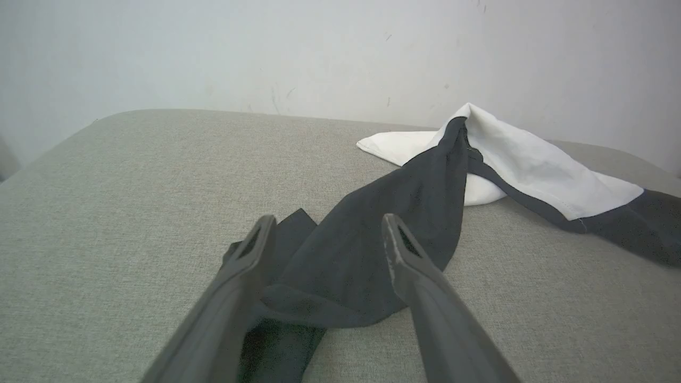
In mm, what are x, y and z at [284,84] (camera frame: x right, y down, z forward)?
(-120, -223, 584)

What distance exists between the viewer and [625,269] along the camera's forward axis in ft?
0.748

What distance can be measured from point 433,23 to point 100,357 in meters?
0.660

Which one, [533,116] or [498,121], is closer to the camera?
[498,121]

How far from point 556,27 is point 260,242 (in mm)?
740

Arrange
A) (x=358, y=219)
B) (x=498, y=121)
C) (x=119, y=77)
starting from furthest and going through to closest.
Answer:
(x=119, y=77) > (x=498, y=121) > (x=358, y=219)

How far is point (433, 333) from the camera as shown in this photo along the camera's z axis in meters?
0.061

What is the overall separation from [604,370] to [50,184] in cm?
52.6

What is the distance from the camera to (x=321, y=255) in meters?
0.197

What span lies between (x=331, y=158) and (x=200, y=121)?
0.769 feet

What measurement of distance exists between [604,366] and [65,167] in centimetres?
54.7

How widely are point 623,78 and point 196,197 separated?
924 millimetres

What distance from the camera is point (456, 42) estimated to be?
54.0cm

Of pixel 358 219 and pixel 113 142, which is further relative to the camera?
pixel 113 142

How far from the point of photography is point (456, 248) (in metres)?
0.229

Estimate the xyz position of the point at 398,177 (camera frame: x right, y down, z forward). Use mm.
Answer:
(59, -6, 259)

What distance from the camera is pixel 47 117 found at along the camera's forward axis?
611mm

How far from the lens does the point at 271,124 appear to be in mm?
416

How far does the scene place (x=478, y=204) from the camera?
271 mm

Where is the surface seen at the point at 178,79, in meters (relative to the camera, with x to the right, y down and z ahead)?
(-0.353, -0.233, 0.573)

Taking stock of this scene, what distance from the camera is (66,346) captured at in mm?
154

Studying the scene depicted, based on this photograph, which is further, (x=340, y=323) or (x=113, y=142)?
(x=113, y=142)

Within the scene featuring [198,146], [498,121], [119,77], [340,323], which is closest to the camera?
[340,323]
